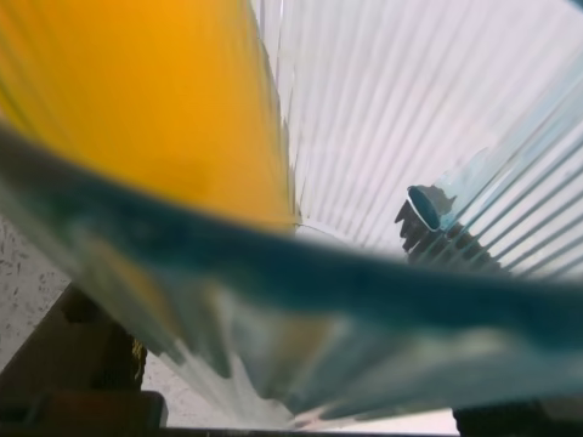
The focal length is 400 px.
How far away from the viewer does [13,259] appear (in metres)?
0.145

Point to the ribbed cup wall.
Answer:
[451, 182]

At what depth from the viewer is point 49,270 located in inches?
6.43

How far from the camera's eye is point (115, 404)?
60 mm

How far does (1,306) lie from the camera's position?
0.467ft

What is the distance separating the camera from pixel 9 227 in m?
0.141

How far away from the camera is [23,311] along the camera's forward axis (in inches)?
5.99

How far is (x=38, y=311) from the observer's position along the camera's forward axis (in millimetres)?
160
